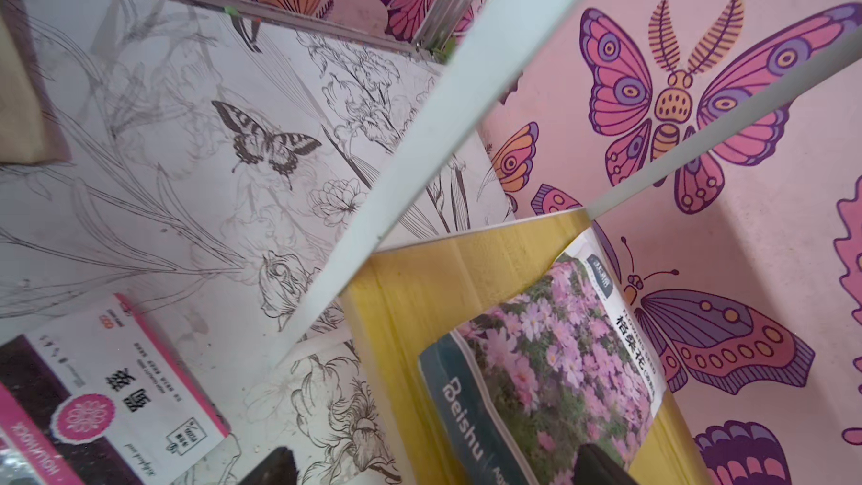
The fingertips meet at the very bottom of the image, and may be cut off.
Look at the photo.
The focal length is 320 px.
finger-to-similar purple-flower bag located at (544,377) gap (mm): 74
